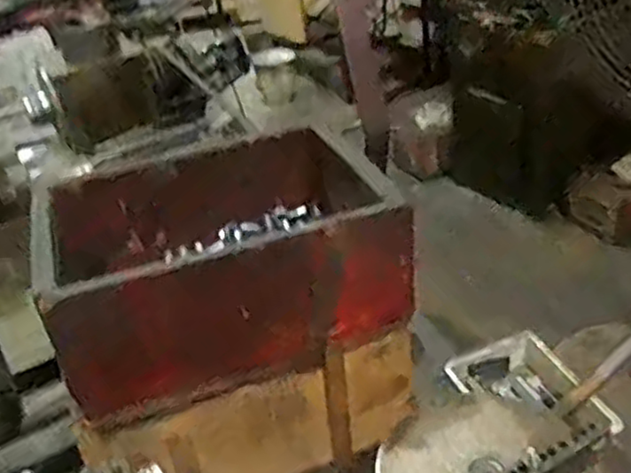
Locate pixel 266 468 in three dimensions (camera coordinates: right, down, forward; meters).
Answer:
(-0.054, 0.253, 0.764)

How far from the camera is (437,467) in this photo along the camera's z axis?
62.8 cm

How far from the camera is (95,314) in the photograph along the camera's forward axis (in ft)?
2.01

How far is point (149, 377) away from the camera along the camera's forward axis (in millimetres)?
655

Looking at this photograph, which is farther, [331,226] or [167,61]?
[167,61]

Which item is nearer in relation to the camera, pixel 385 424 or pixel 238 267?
pixel 238 267

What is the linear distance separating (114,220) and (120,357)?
0.23m

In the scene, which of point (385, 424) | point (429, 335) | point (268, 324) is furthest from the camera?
point (429, 335)

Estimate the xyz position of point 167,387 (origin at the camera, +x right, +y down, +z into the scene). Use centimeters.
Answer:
(-14.1, 14.5, 66.8)

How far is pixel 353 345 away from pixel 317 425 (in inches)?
4.10

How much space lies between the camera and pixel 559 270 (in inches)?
100.50

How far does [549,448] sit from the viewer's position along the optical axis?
0.61 m

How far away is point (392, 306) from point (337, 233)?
116mm

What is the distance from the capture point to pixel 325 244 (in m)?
0.66

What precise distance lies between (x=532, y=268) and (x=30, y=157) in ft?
5.95

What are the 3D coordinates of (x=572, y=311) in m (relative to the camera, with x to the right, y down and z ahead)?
(0.926, 0.270, 2.539)

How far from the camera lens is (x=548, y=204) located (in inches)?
109.15

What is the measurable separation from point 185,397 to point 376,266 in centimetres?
22.6

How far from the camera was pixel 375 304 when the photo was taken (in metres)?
0.71

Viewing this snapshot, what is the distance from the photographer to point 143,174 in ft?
2.70

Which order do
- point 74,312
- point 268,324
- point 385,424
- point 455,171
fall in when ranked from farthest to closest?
point 455,171 → point 385,424 → point 268,324 → point 74,312

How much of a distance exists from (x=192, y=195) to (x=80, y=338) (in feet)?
0.94

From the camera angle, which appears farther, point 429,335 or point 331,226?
point 429,335
